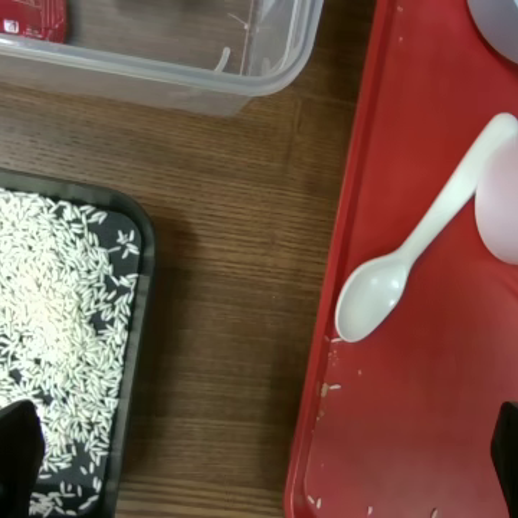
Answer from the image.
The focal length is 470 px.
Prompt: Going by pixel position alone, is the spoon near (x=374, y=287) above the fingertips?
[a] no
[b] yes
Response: b

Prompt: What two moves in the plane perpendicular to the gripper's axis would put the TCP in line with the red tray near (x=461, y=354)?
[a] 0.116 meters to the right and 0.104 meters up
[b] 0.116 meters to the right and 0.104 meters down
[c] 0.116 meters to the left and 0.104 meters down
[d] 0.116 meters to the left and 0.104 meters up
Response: b

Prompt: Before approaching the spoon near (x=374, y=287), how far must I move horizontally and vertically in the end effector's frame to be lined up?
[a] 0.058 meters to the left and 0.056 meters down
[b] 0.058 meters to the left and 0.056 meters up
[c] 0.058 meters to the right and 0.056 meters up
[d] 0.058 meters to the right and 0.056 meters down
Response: d

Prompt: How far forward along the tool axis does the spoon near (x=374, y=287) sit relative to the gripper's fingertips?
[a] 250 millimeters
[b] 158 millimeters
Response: b

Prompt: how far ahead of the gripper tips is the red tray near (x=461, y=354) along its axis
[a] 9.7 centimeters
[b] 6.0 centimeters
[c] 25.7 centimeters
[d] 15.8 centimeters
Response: d

